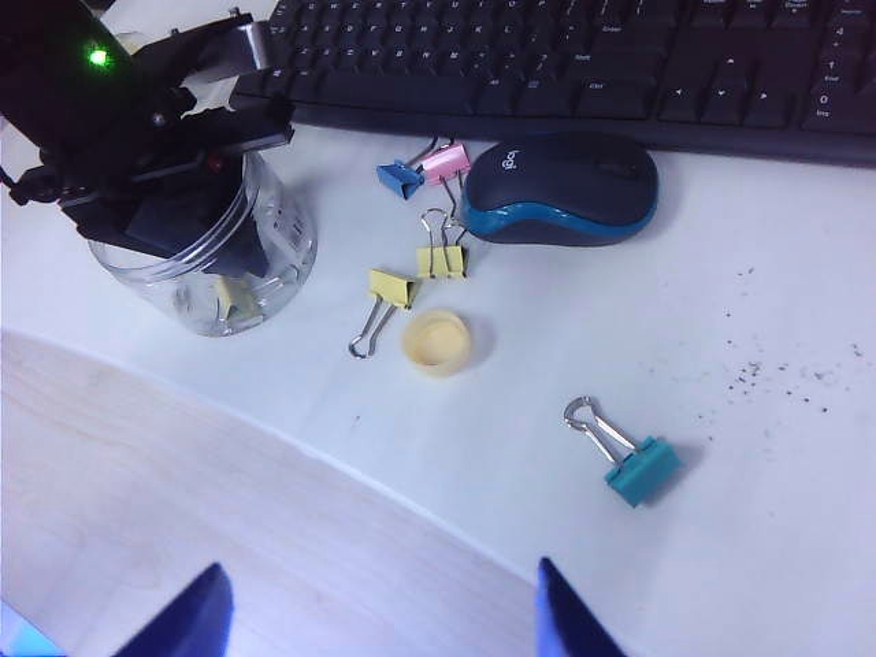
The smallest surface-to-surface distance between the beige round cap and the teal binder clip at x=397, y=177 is 3.4 inches.
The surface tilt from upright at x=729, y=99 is 80°.
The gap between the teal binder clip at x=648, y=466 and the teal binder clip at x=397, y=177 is 6.7 inches.
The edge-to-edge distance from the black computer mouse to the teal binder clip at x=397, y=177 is 2.0 inches.
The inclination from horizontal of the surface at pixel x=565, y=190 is 23°.
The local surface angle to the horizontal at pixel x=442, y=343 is 9°.
